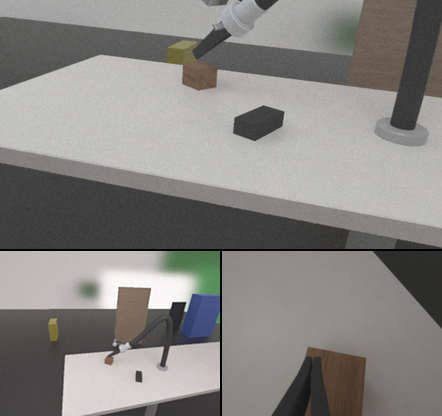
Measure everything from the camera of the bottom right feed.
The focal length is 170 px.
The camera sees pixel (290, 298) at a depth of 24.9 centimeters.
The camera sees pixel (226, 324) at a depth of 22.0 centimeters.
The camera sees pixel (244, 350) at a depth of 20.3 centimeters.
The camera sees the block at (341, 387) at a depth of 13.9 centimeters.
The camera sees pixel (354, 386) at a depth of 14.0 centimeters.
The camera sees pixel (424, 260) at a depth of 137.1 centimeters.
